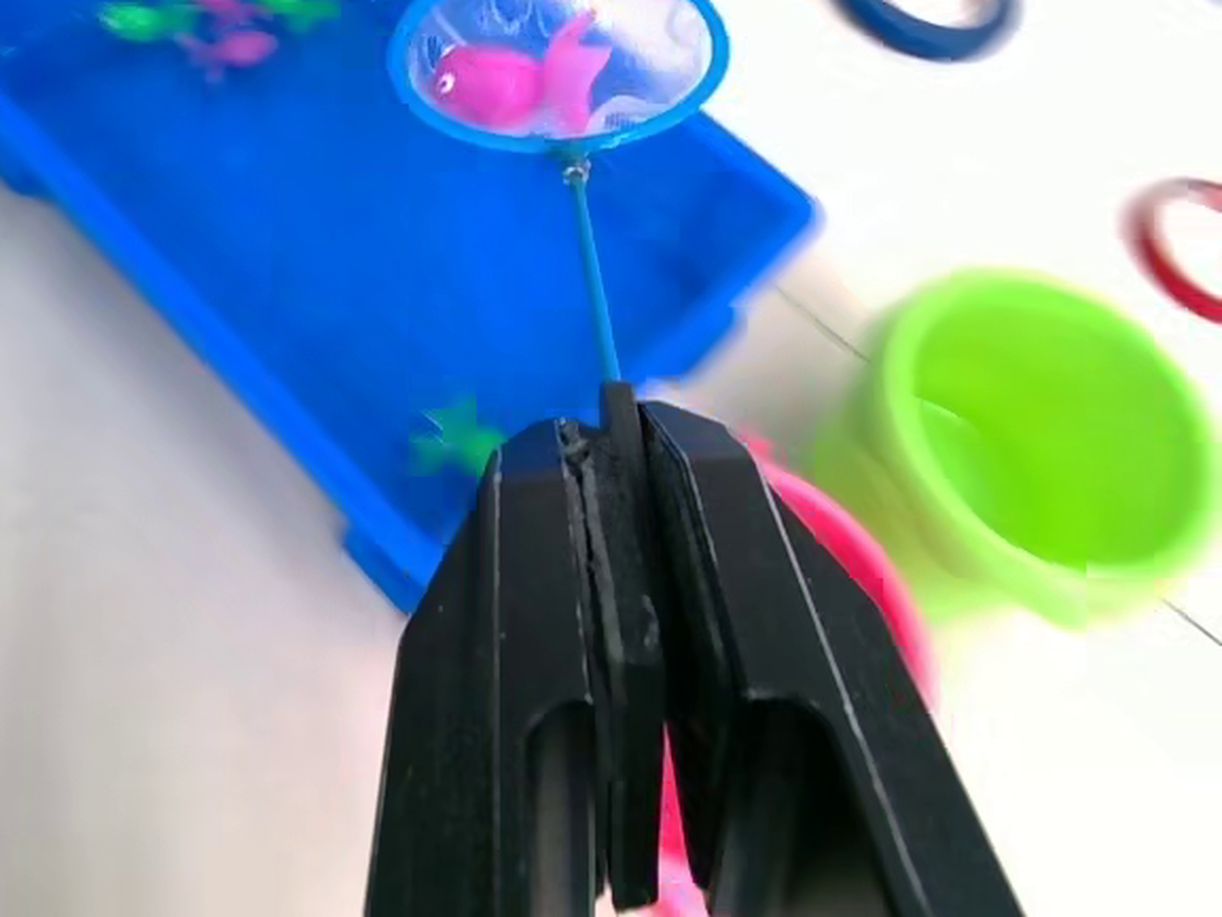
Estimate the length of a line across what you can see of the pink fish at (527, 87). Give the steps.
Physical size ~ 3.7 cm
Edge pixels: (444, 109), (602, 69)
Size in the image = sqrt((602 - 444)**2 + (109 - 69)**2) = 163 px
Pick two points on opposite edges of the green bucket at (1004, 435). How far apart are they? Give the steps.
Physical size ~ 10.7 cm
Edge pixels: (900, 312), (1143, 600)
Size in the image = sqrt((1143 - 900)**2 + (600 - 312)**2) = 377 px
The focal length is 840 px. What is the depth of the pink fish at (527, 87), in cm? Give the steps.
Distance = focal length * physical size / size in the image = 840 * 3.7 / 163 = 19.1 cm
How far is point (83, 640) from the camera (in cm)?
27.1
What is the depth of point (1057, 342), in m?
0.281
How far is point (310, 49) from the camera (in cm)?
37.3
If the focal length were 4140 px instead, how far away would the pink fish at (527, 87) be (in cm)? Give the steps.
Distance = focal length * physical size / size in the image = 4140 * 3.7 / 163 = 94.0 cm
